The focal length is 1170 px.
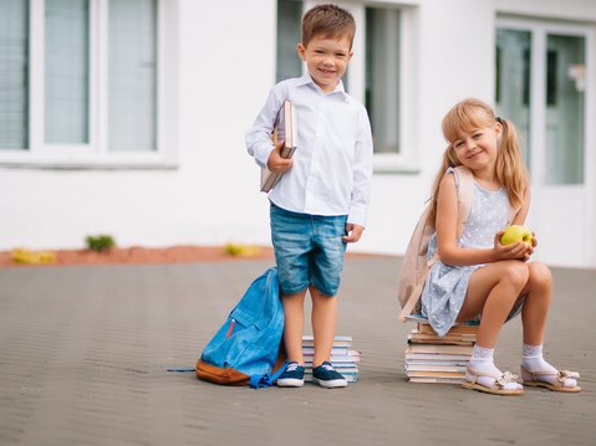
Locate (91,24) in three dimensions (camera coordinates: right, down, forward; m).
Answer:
(-2.15, -2.07, 12.15)

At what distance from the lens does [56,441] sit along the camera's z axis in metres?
4.22

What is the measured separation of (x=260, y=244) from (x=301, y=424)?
8.47 m

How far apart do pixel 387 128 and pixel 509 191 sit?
9.17 metres

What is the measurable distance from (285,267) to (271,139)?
2.00ft

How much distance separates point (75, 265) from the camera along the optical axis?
11332 mm

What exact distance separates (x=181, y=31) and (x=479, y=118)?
7.44 meters

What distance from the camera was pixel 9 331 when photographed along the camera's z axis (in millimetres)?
7002

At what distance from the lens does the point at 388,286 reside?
10233 millimetres

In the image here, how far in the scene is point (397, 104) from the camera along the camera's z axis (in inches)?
577

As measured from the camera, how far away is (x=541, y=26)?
1590 cm

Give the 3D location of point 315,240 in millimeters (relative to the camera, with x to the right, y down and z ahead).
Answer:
(81, 81, 5436)

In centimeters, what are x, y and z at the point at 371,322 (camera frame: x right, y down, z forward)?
(50, 67, 793)

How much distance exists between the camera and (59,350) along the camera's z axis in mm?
6351

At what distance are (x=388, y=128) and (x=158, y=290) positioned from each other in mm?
5990

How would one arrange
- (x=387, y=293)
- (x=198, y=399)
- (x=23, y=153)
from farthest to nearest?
(x=23, y=153), (x=387, y=293), (x=198, y=399)

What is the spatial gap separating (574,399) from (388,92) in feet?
31.8

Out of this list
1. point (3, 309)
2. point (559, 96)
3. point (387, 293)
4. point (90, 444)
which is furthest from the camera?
point (559, 96)

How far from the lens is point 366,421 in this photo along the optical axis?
467 cm

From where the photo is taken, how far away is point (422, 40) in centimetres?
1448

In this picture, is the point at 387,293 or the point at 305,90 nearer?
the point at 305,90

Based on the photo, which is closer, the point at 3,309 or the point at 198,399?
the point at 198,399

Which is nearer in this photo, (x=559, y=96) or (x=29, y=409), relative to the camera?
(x=29, y=409)
